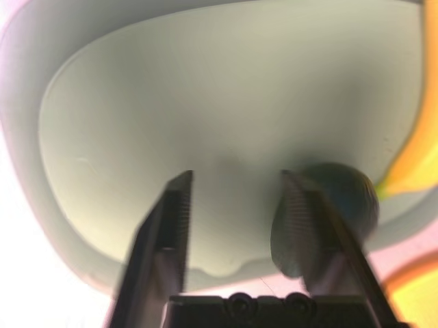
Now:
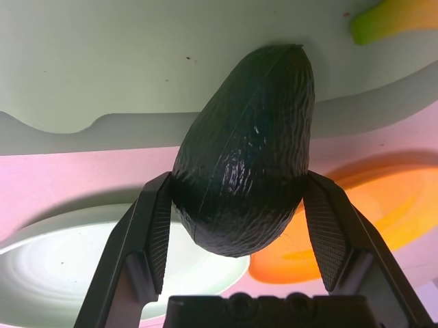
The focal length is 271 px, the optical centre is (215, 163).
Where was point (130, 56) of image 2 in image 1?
[250, 222]
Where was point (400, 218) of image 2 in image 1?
out of view
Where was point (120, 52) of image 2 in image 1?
[245, 221]
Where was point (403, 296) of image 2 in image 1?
on the gripper
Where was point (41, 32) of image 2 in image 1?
[208, 218]
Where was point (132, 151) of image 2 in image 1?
[245, 277]
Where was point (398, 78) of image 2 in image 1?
[409, 207]
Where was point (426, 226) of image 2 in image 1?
out of view
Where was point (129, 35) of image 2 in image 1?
[250, 212]
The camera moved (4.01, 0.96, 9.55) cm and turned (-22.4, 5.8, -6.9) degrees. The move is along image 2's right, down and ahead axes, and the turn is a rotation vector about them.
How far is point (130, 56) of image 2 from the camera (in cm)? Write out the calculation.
In image 1: (250, 222)
Lens distortion: small
With the camera's turn undone = (250, 222) rotated by (22.4, -5.8, 6.9) degrees = (221, 117)
Disparity in x = 221 - 130 = 91 px
Pixels from centre = 221 - 215 = 6 px
Depth = (focal length * move right - pixels from centre * move ahead) / disparity = (271 * 4.01 - 6 * 9.55) / 91 = (1086.71 - 57.3) / 91 = 1029.41 / 91 = 11.3 cm
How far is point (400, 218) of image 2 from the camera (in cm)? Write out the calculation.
In image 1: out of view, so can't triangulate
Estimated depth: about 27.0 cm
